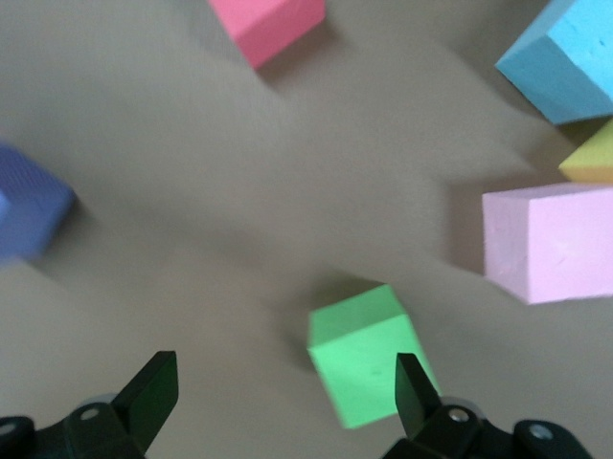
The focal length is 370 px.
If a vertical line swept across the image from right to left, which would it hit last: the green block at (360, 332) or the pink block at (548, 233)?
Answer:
The green block
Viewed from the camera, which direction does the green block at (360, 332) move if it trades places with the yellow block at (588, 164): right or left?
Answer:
Right
